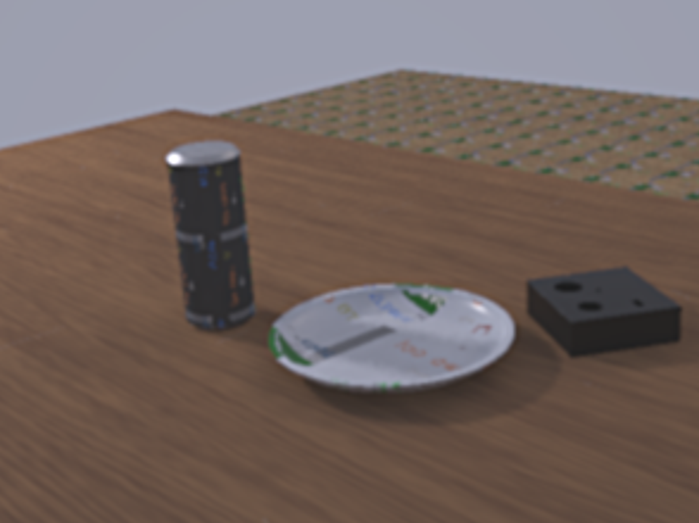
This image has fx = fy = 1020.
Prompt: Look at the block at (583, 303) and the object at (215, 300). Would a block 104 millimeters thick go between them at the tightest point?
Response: Yep

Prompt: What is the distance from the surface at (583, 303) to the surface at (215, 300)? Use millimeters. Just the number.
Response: 261

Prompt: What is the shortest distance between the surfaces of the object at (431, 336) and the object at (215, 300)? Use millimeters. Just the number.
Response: 39

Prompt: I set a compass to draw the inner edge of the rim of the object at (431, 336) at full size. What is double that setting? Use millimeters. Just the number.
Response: 156

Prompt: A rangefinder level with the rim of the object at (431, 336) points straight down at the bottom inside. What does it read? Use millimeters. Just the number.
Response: 14

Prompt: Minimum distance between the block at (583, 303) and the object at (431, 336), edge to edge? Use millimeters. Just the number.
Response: 28

